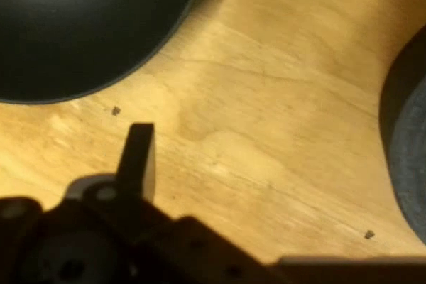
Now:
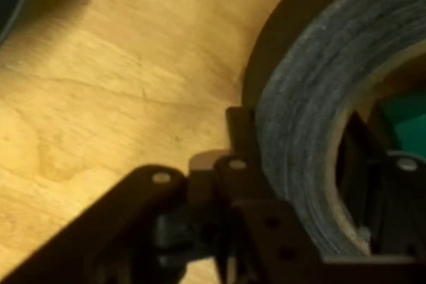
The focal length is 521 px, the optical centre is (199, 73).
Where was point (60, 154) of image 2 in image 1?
[196, 119]
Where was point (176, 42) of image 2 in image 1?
[291, 30]
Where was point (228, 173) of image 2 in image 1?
on the gripper
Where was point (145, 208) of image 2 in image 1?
on the gripper
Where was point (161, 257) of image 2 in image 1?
on the gripper
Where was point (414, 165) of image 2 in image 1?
on the gripper
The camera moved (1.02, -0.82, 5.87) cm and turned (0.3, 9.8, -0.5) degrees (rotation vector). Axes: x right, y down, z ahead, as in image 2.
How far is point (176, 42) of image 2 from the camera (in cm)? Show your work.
In image 1: (291, 30)
Lens distortion: small
Corrected for the turn = (291, 30) rotated by (-0.3, -9.8, 0.5) degrees = (201, 34)
Disparity in x = 201 - 176 = 25 px
Pixels from centre = 201 - 199 = 2 px
Depth = (focal length * move right - pixels from centre * move ahead) / disparity = (521 * 1.02 - 2 * 5.87) / 25 = (531.42 - 11.74) / 25 = 519.68 / 25 = 20.8 cm
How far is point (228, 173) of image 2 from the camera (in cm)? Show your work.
In image 1: it moves with the camera, so can't triangulate
Depth by eye ≈ 12.3 cm
